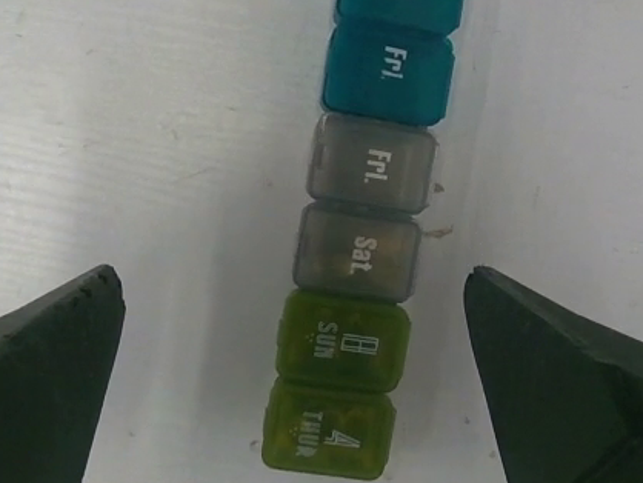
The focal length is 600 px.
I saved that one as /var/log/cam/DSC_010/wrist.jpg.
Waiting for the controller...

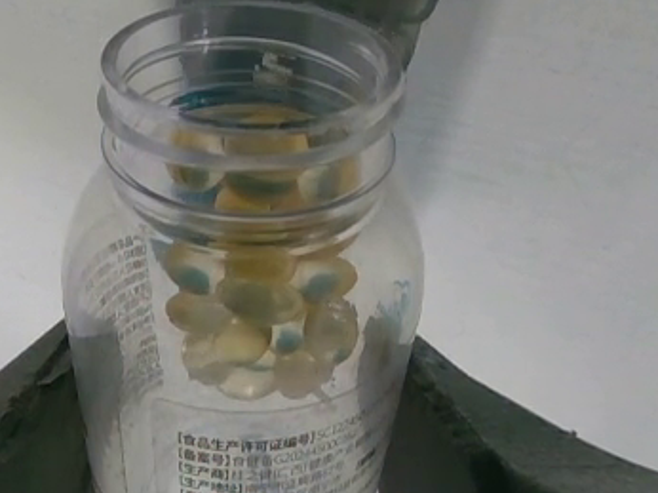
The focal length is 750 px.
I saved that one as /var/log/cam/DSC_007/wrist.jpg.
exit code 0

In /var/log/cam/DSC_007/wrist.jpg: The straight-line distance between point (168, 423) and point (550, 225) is 4 inches.
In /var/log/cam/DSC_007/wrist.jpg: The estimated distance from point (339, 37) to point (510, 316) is 5 inches.
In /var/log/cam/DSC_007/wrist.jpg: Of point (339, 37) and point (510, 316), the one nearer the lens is point (339, 37).
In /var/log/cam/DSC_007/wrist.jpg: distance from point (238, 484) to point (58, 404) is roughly 1 inch
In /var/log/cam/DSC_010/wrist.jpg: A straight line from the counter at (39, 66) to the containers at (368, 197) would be 5 inches long.
